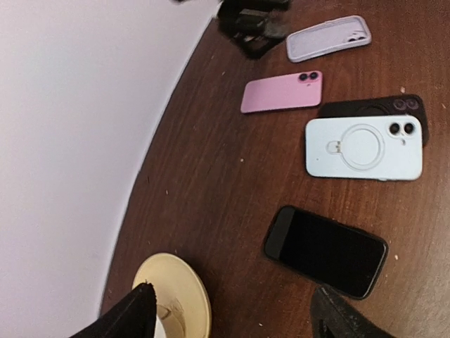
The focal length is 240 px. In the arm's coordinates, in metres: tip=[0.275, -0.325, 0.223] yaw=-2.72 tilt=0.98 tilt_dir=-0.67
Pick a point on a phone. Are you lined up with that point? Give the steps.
Phone: at (342, 257)
Going straight down, the gripper lands at: (332, 277)
Error right in the picture ~ 0.017 m
Error up in the picture ~ 0.023 m
Picture right, in the arm's axes = (cos(yaw), sin(yaw)) = (cos(-2.72), sin(-2.72)) = (-0.912, -0.409)
Picture up, in the arm's axes = (-sin(yaw), cos(yaw)) = (0.409, -0.912)
Move = error right * picture right + error up * picture up = 0.017 * (-0.912, -0.409) + 0.023 * (0.409, -0.912) = (-0.006, -0.028) m
Goal = tip + move = (0.275, -0.325) + (-0.006, -0.028) = (0.269, -0.353) m
Length of the move = sqrt((-0.006)**2 + (-0.028)**2) = 0.029 m
Lined up (within 0.02 m)? 0.029 >= 0.02, so no
